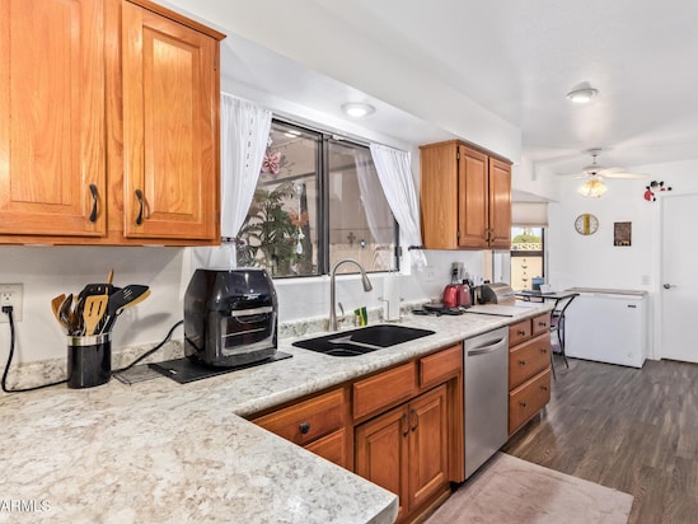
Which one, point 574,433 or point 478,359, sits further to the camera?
point 574,433

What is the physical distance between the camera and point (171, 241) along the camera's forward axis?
1.46m

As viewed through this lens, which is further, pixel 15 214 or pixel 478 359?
pixel 478 359

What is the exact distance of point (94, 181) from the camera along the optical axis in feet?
4.17

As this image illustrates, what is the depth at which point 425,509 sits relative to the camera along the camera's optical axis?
2.15 metres

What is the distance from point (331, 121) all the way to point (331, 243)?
72 centimetres

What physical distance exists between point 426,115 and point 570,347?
155 inches

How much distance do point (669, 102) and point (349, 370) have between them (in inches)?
122

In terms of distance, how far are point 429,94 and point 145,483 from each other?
2.40 m

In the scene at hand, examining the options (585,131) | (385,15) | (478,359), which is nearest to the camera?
(385,15)

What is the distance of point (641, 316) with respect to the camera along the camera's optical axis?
455 centimetres

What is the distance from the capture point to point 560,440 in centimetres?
292

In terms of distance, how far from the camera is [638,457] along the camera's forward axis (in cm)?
266

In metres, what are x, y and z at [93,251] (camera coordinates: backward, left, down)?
(-1.57, 0.92, -0.04)

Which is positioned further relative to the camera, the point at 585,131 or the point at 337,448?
the point at 585,131

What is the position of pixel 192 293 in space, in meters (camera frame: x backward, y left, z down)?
(-1.65, 0.60, 0.12)

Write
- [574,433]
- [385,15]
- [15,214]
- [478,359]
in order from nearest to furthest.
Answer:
[15,214] < [385,15] < [478,359] < [574,433]

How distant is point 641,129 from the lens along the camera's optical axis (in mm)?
3556

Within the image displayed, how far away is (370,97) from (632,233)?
4438mm

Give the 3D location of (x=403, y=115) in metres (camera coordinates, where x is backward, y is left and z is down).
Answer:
(-2.41, -0.32, -0.84)

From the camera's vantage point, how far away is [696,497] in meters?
2.21

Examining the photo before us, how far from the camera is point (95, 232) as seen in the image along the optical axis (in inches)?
50.3

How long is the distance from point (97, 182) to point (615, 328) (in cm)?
520
